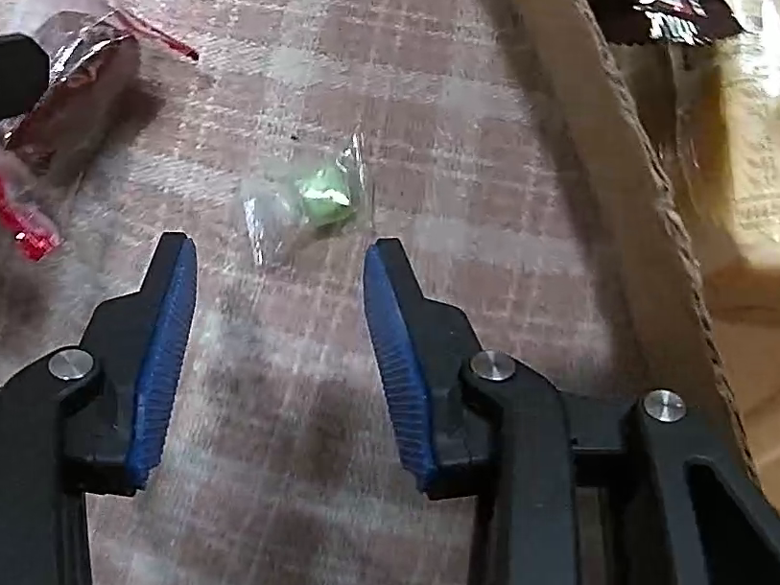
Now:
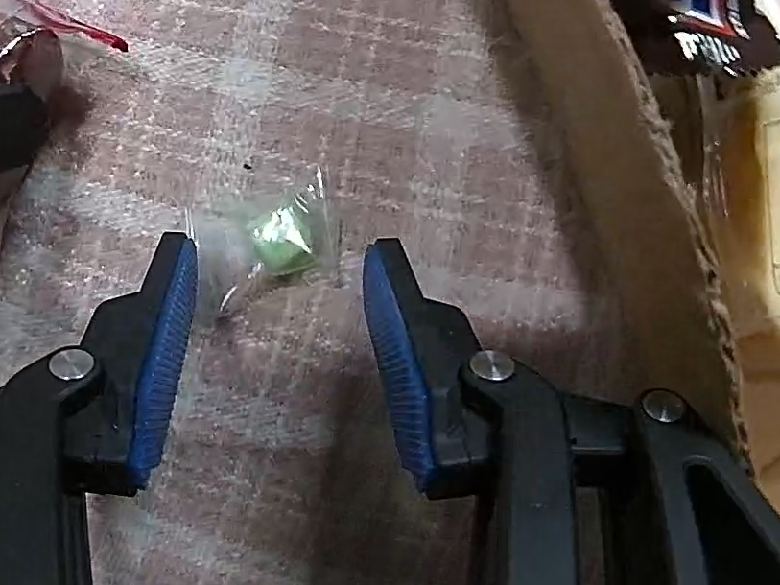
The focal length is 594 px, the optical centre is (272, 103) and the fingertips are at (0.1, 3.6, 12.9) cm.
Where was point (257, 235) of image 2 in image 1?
[303, 193]
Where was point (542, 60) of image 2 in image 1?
[538, 46]
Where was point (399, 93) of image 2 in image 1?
[421, 74]
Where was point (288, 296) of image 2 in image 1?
[329, 246]
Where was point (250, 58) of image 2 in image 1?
[295, 48]
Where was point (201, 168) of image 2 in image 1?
[255, 140]
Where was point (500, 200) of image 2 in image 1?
[508, 163]
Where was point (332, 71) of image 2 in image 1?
[364, 57]
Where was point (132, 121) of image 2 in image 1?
[194, 102]
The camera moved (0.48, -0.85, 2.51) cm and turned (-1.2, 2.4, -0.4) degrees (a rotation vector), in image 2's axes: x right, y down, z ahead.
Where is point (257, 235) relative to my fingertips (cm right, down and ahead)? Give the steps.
In image 1: (303, 193)
Lens distortion: small
With the camera's turn undone = (303, 193) rotated by (1.2, -2.4, 0.4) degrees = (277, 180)
Disparity in y = 180 - 235 = -55 px
Pixels from centre = 180 - 103 = 77 px
Depth = (focal length * move down - pixels from centre * move ahead) / disparity = (594 * (-0.85) - 77 * 2.51) / (-55) = (-504.9 - 193.27) / (-55) = -698.17 / (-55) = 12.7 cm
Right of the camera = (x - centre x) * depth / focal length = (257 - 272) * 12.7 / 594 = -0.3 cm
Down from the camera = (y - centre y) * depth / focal length = (235 - 103) * 12.7 / 594 = 2.8 cm
Offset = (right, down, depth) - fingertips = (-0.3, 2.8, 12.7) - (0.1, 3.6, 12.9) = (-0.4, -0.8, -0.2) cm
Between the fingers? yes
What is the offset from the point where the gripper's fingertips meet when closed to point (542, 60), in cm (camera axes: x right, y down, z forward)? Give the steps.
In image 1: (538, 46)
Lens distortion: too large to triangulate
Depth ≈ 11.5 cm
Right of the camera ≈ 5.7 cm
Down from the camera ≈ -0.9 cm
Offset = (right, down, depth) - fingertips = (5.7, -0.9, 11.5) - (0.1, 3.6, 12.9) = (5.6, -4.5, -1.4) cm
Between the fingers? no
